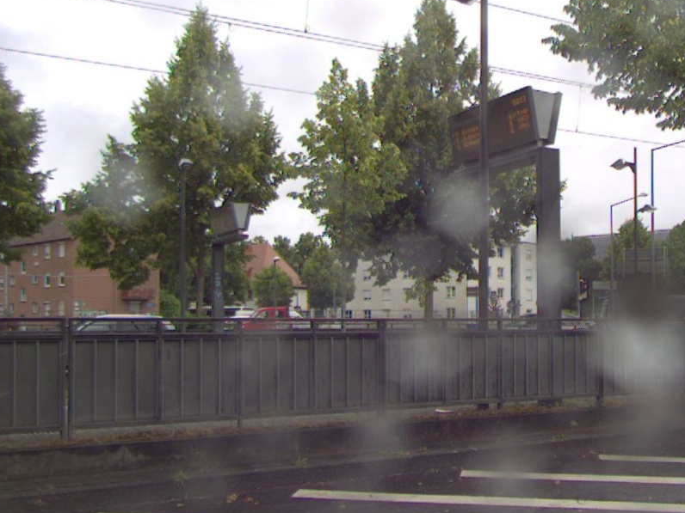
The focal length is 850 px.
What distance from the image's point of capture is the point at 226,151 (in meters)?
31.4

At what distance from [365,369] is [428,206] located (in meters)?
27.9

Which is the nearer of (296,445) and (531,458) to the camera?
(296,445)

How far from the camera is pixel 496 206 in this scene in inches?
1545

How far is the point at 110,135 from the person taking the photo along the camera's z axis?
31.0 metres

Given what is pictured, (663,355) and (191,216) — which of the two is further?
(191,216)

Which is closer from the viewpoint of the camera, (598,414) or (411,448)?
(411,448)

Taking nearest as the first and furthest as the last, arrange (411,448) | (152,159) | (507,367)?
(411,448)
(507,367)
(152,159)

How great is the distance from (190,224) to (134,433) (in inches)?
1048

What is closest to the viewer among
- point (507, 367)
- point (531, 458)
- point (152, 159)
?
point (531, 458)

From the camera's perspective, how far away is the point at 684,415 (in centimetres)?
942

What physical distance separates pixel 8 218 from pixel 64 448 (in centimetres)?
2380

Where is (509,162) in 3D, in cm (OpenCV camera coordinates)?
(199, -107, 1002)

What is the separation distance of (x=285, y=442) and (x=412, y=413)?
1.41 metres

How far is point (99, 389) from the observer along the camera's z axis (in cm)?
706

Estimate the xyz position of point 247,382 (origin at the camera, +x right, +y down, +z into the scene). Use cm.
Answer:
(-83, 108, 760)

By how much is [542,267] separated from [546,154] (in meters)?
1.22

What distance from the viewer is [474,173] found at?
902cm

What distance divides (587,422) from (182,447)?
4406mm

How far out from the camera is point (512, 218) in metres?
39.8

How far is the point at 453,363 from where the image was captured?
856 centimetres

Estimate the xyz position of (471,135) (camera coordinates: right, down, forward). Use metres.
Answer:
(1.61, -1.44, 10.48)

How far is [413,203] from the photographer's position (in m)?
35.2
